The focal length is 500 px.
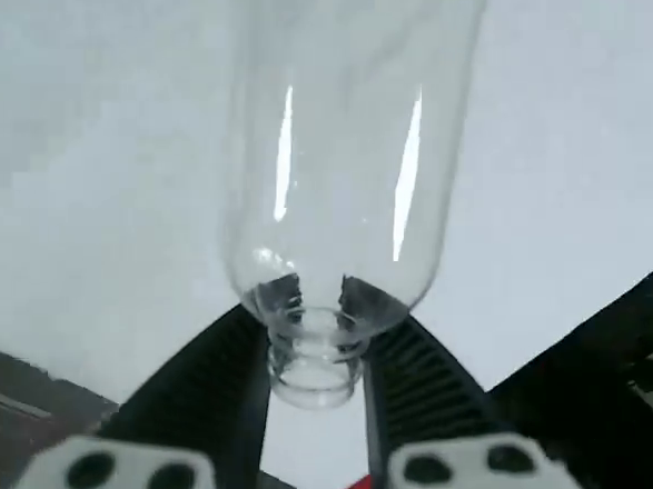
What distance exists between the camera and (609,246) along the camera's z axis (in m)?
0.397

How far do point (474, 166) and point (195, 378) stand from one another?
25.8cm

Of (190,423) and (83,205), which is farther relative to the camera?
(83,205)

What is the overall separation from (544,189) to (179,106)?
9.68 inches

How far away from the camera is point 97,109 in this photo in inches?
9.16

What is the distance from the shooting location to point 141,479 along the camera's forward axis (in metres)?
0.072

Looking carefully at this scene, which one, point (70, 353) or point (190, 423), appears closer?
point (190, 423)

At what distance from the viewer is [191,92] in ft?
0.798

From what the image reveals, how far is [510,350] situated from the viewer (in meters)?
0.410

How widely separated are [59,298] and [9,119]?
0.092 meters

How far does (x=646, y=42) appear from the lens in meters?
0.318

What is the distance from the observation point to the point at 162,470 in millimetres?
74

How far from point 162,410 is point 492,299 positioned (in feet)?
1.067

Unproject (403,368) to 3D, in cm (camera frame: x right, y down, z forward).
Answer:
(1.6, 2.6, 10.5)

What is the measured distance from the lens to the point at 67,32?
0.706ft

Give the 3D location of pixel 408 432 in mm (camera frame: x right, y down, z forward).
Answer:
(15, 34, 89)

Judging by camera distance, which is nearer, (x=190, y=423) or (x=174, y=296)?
(x=190, y=423)
